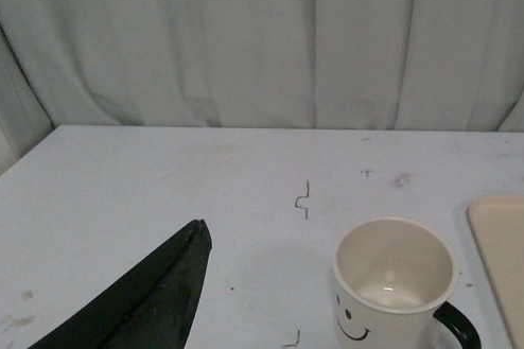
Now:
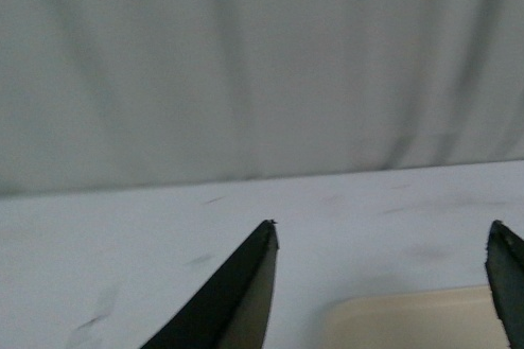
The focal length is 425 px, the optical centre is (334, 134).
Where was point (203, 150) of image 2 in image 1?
[368, 96]
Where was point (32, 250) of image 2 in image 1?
[244, 157]
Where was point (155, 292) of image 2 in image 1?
[339, 186]
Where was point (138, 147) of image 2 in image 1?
[324, 90]
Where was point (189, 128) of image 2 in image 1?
[364, 78]
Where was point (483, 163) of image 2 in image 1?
out of view
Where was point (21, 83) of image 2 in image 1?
[266, 34]
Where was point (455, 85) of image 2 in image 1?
out of view
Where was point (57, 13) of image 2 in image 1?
out of view
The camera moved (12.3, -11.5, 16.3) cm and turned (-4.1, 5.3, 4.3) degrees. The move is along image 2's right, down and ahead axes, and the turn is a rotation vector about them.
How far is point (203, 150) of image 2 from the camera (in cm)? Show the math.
In image 1: (368, 96)
Lens distortion: small
Without the rotation = (368, 96) rotated by (4.1, -5.3, -4.3) degrees = (325, 64)
Parallax in x = 325 - 203 = 122 px
Pixels from centre = 325 - 334 = -9 px
Depth = (focal length * move right - pixels from centre * move ahead) / parallax = (425 * 12.3 - (-9) * 16.3) / 122 = (5227.5 - (-146.7)) / 122 = 5374.2 / 122 = 44.1 cm
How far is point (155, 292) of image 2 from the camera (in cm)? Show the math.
In image 1: (339, 186)
Lens distortion: small
Without the rotation = (339, 186) rotated by (4.1, -5.3, -4.3) degrees = (302, 156)
Parallax in x = 302 - 155 = 147 px
Pixels from centre = 302 - 334 = -32 px
Depth = (focal length * move right - pixels from centre * move ahead) / parallax = (425 * 12.3 - (-32) * 16.3) / 147 = (5227.5 - (-521.6)) / 147 = 5749.1 / 147 = 39.1 cm
